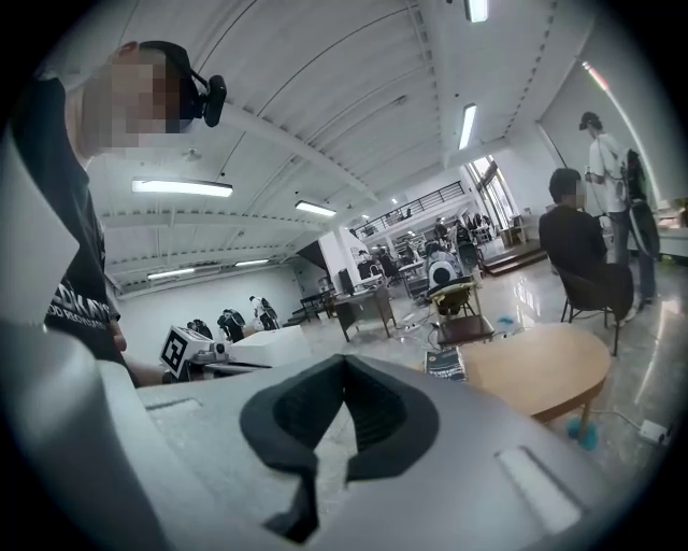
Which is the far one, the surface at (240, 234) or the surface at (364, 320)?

The surface at (240, 234).

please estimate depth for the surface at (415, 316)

2.64 m.

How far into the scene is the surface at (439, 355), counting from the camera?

0.70 m.

